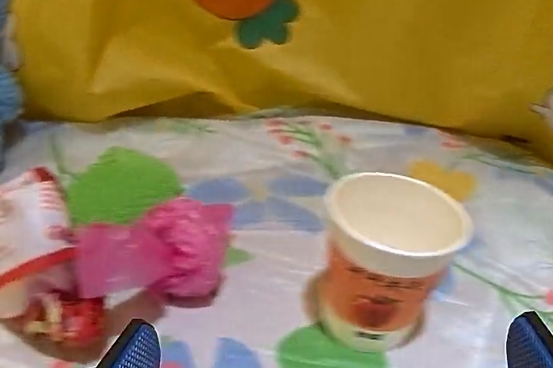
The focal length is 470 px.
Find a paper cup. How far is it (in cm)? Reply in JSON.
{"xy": [397, 230], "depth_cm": 22.1}
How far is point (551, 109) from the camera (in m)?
0.411
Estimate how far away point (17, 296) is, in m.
0.185
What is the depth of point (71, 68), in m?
0.327
